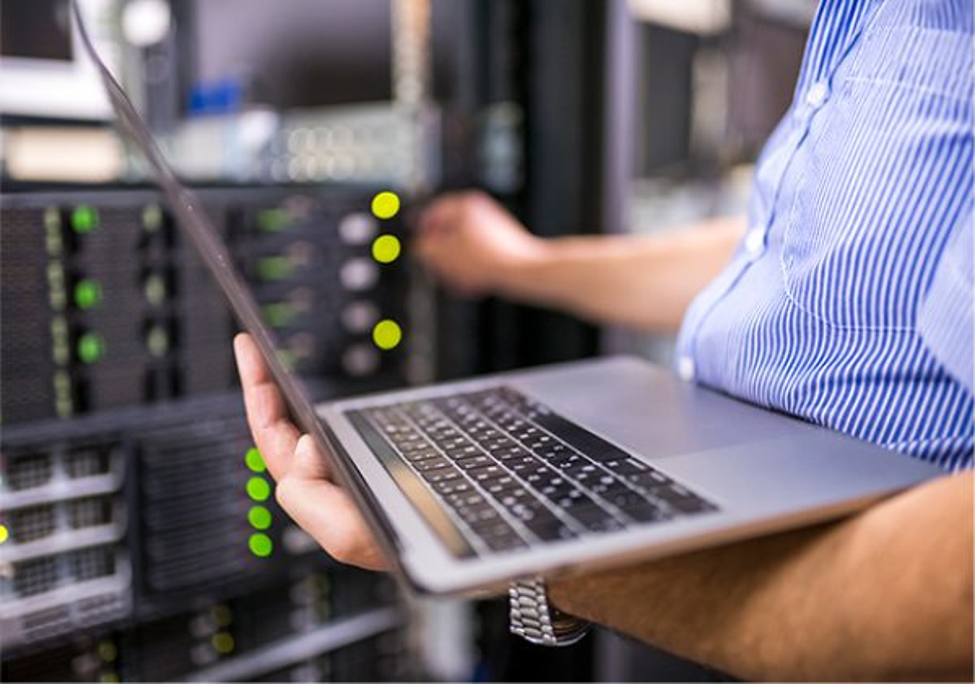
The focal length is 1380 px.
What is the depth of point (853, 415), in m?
0.780
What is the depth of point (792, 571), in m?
0.719
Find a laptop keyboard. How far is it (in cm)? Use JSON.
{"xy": [525, 468], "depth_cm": 75.9}
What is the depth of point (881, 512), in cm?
70.0
